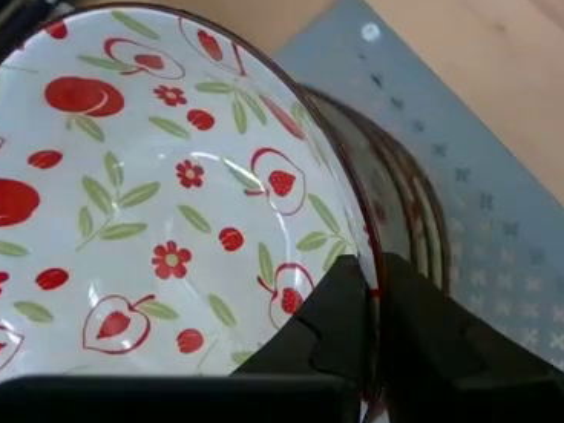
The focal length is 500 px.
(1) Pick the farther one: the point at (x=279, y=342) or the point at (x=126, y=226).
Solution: point at (x=126, y=226)
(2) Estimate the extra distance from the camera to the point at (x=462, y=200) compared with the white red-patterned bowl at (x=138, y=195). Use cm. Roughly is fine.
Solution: 6
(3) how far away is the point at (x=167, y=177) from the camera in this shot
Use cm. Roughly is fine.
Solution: 16
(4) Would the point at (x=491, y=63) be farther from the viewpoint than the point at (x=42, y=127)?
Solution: yep
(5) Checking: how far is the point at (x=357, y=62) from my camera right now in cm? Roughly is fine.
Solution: 25
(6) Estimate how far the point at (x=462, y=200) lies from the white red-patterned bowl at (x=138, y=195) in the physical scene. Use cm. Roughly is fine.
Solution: 14
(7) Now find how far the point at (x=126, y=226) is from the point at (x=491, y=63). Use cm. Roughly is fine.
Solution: 33
